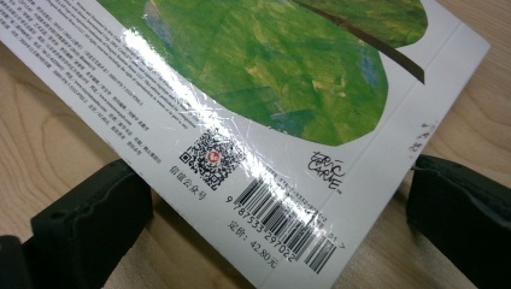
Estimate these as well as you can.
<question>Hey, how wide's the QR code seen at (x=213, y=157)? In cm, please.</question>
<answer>1.4 centimeters.</answer>
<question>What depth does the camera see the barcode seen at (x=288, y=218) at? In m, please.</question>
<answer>0.076 meters.</answer>
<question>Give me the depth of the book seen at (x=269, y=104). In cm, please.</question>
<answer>8.4 centimeters.</answer>
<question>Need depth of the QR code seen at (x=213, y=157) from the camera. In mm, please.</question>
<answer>78 millimeters.</answer>
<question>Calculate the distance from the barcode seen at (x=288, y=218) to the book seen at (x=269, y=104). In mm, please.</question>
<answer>36 millimeters.</answer>
